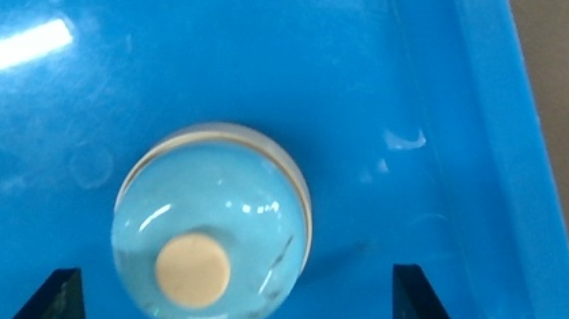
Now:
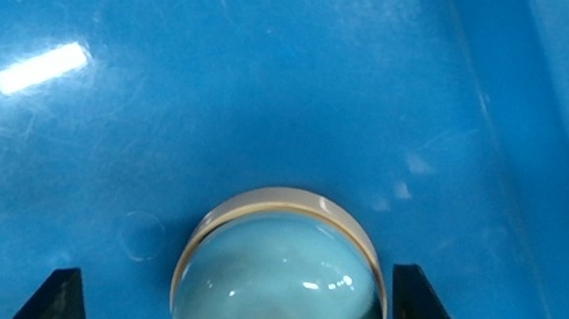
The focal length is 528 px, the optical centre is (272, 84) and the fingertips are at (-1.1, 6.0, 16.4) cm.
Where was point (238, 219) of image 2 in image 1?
[181, 145]
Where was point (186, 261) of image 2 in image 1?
[130, 181]
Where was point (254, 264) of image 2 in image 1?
[190, 183]
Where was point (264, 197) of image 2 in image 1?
[209, 128]
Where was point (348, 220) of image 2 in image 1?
[292, 166]
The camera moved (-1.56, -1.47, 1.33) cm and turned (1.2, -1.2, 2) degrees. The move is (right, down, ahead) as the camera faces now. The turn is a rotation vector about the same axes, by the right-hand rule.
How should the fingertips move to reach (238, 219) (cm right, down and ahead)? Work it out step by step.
Match in image 1: (181, 145)
Lens distortion: small
With the camera's turn undone = (181, 145) rotated by (-1.2, 1.2, -2) degrees = (194, 159)
Parallax in y = 159 - 219 = -60 px
Pixels from centre = 159 - 84 = 75 px
Depth = (focal length * move down - pixels from centre * move ahead) / parallax = (528 * (-1.47) - 75 * 1.33) / (-60) = (-776.16 - 99.75) / (-60) = -875.91 / (-60) = 14.6 cm
Right of the camera = (x - centre x) * depth / focal length = (238 - 272) * 14.6 / 528 = -0.9 cm
Down from the camera = (y - centre y) * depth / focal length = (219 - 84) * 14.6 / 528 = 3.7 cm
Offset = (right, down, depth) - fingertips = (-0.9, 3.7, 14.6) - (-1.1, 6.0, 16.4) = (0.2, -2.3, -1.8) cm
Between the fingers? no
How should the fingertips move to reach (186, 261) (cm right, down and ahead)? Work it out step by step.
Match in image 1: (130, 181)
Lens distortion: small
With the camera's turn undone = (130, 181) rotated by (-1.2, 1.2, -2) degrees = (145, 197)
Parallax in y = 197 - 261 = -64 px
Pixels from centre = 197 - 84 = 113 px
Depth = (focal length * move down - pixels from centre * move ahead) / parallax = (528 * (-1.47) - 113 * 1.33) / (-64) = (-776.16 - 150.29) / (-64) = -926.45 / (-64) = 14.5 cm
Right of the camera = (x - centre x) * depth / focal length = (186 - 272) * 14.5 / 528 = -2.4 cm
Down from the camera = (y - centre y) * depth / focal length = (261 - 84) * 14.5 / 528 = 4.9 cm
Offset = (right, down, depth) - fingertips = (-2.4, 4.9, 14.5) - (-1.1, 6.0, 16.4) = (-1.3, -1.1, -1.9) cm
Between the fingers? maybe
